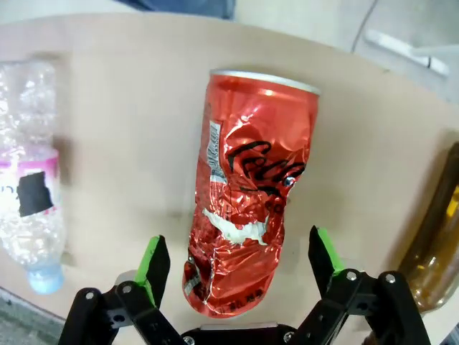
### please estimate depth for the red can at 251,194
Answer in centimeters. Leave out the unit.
10.7

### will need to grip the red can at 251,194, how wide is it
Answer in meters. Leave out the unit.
0.042

